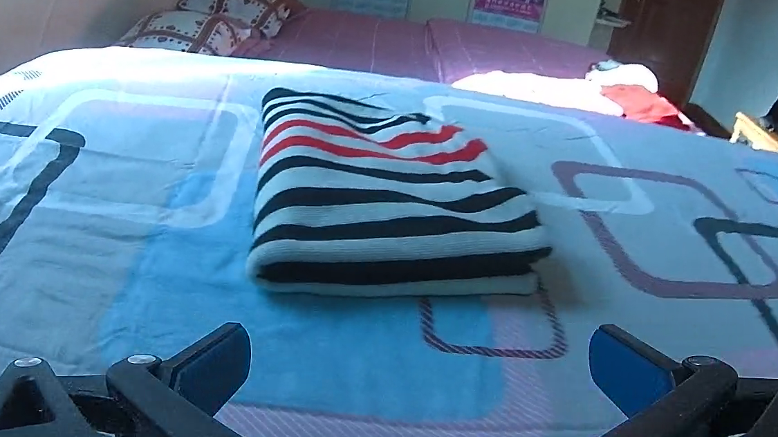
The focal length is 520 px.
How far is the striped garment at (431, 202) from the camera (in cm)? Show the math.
Actual size ≈ 22.5 cm
Endpoints: (256, 188), (537, 211)
Size in pixels = sqrt((537 - 256)^2 + (211 - 188)^2) = 282 px
Depth = focal length * actual size / size in pixels = 520 * 22.5 / 282 = 41.5 cm
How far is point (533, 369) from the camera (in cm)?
34.4
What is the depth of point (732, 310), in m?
0.436
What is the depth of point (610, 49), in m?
3.424
